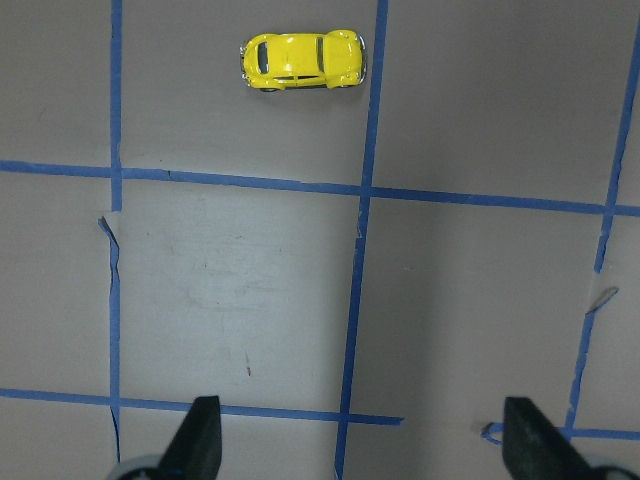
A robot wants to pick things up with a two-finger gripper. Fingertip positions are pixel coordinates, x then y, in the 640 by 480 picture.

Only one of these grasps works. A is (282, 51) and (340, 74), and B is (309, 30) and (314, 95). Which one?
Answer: B

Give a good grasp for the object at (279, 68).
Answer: [[302, 27], [306, 99]]

